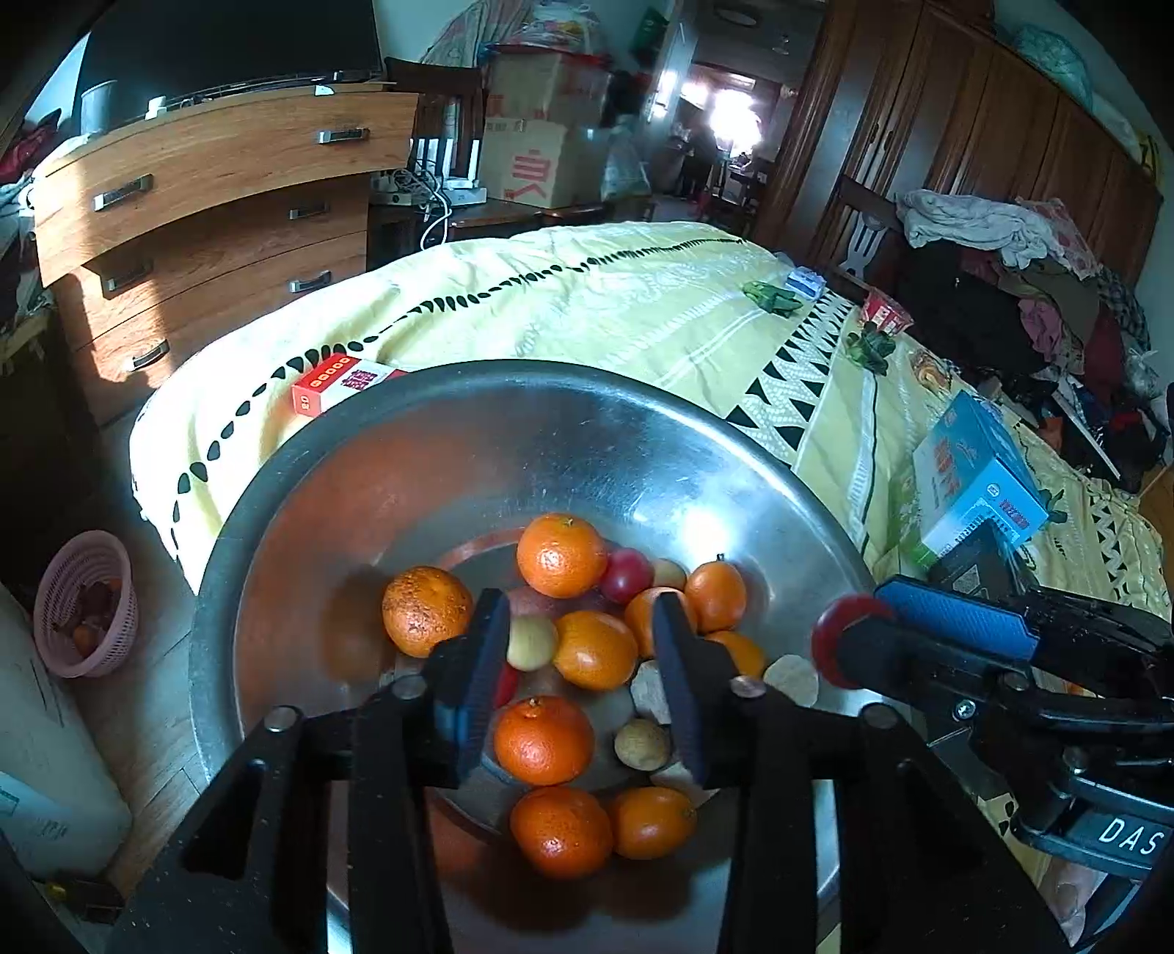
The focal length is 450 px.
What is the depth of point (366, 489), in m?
0.18
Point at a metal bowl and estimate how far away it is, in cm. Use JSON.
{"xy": [434, 465], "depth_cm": 20.6}
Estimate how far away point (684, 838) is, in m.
0.14
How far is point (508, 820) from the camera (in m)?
0.15
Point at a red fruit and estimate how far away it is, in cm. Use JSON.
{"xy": [629, 571], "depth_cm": 23.0}
